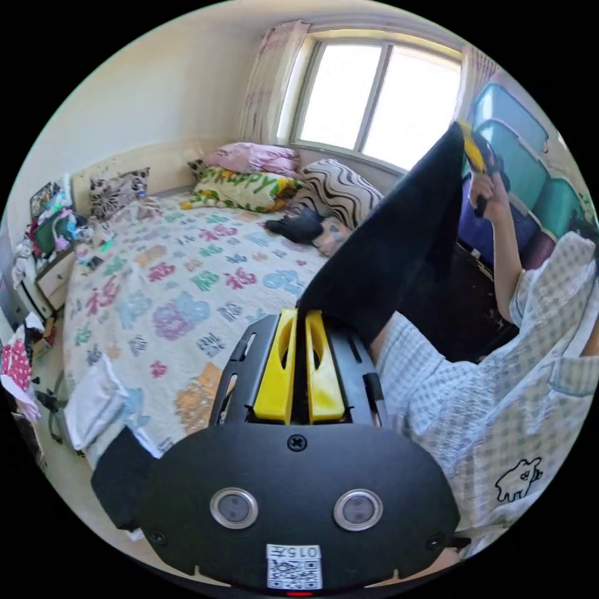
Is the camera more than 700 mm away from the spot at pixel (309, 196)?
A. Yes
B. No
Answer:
A.
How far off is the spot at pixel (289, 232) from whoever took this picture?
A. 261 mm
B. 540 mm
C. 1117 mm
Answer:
C.
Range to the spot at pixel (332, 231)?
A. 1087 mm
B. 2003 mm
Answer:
A.
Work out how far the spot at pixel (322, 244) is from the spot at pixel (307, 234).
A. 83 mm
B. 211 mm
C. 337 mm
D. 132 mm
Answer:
D.
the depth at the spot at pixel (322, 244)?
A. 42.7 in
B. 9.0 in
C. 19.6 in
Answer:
A.
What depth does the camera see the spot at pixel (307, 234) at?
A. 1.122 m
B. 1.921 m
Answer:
A.
